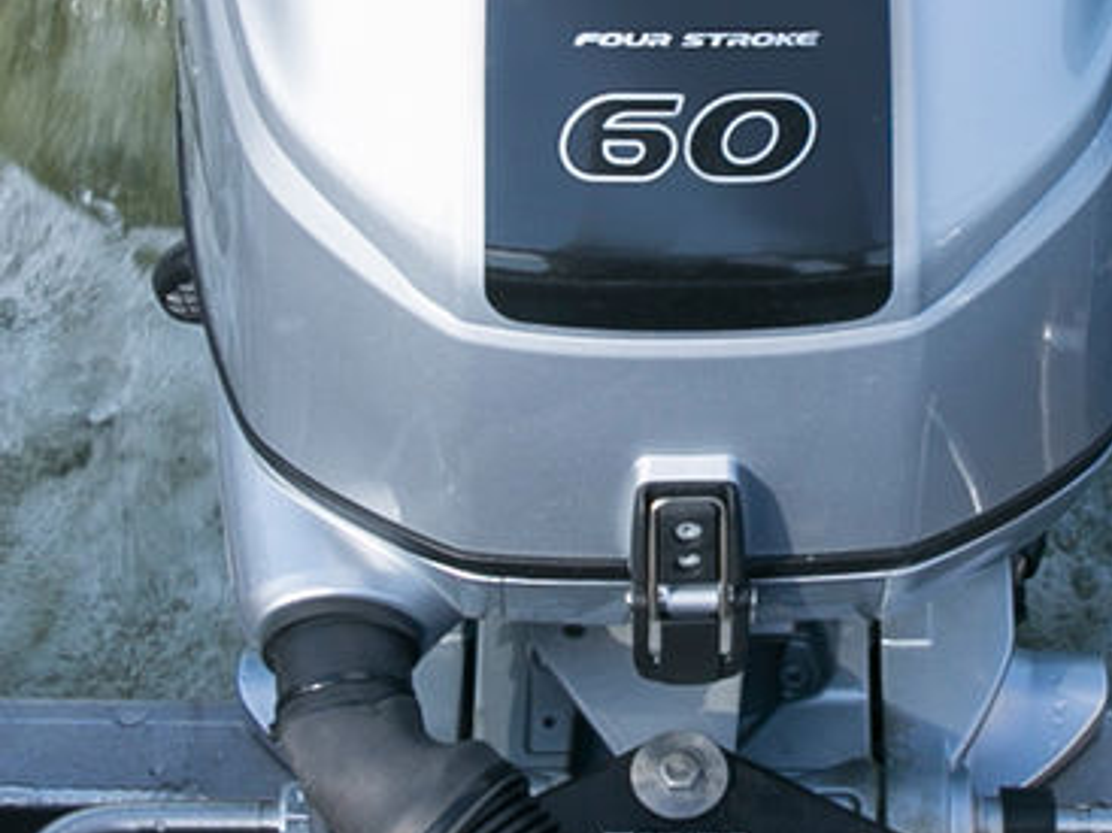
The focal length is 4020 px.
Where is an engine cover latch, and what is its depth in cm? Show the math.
Position in the image: (689, 583)
Edge pixels: (689, 489), (689, 686)
Span in the image = 686 - 489 = 197 px
Actual span: about 7.4 cm
Depth = focal length * actual span / span in the image = 4020 * 7.4 / 197 = 151.0 cm
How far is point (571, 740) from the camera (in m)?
1.654
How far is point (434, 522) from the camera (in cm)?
153.1
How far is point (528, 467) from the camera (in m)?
1.508
